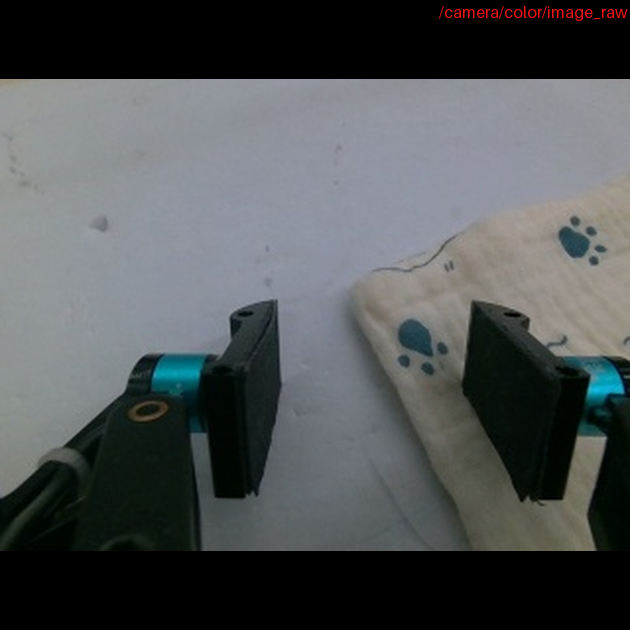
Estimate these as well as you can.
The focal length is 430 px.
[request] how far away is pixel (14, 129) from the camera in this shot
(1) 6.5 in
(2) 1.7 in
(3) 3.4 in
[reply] 1
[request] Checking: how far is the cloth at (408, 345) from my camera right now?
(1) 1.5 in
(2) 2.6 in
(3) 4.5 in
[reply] 3
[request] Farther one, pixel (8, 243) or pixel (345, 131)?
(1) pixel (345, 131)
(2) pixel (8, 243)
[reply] 1
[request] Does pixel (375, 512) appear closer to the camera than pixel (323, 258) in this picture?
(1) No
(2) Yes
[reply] 2
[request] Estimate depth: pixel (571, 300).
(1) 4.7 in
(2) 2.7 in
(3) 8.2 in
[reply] 1
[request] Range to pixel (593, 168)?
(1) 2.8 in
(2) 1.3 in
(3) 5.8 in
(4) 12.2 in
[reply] 3
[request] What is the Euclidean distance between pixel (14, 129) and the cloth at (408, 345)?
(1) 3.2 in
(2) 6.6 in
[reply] 2
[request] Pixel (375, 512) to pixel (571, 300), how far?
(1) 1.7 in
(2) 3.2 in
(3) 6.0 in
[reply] 2
